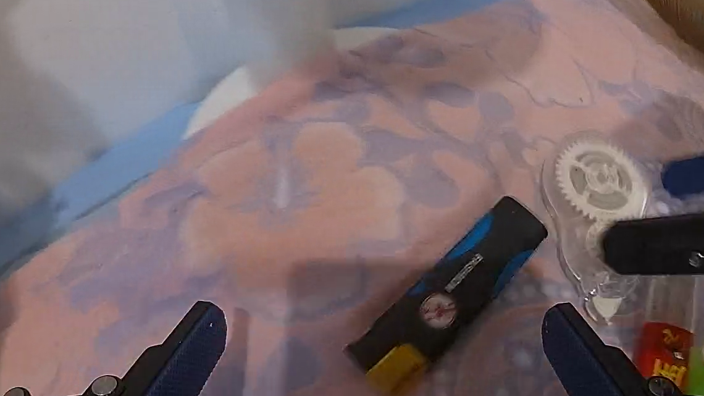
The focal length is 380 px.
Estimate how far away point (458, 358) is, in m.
0.114
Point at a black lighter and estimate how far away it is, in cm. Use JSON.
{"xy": [410, 337], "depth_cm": 11.1}
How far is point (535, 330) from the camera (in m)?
0.116
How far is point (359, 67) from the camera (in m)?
0.178
